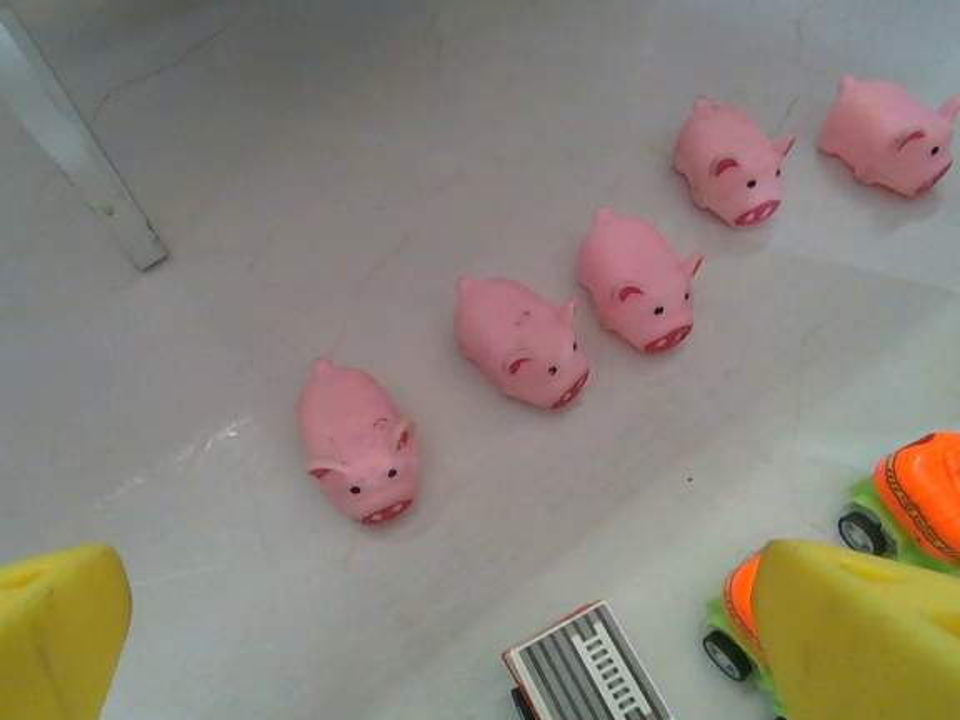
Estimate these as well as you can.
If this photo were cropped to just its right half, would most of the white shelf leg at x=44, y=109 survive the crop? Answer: no
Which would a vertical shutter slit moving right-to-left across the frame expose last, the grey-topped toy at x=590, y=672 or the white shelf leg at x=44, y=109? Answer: the white shelf leg
